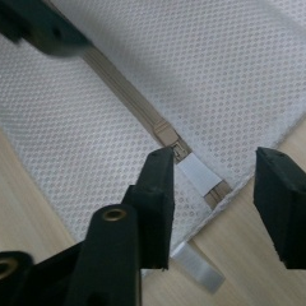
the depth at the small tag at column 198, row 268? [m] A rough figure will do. 0.15 m
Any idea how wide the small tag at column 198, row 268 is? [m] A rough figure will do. 0.01 m
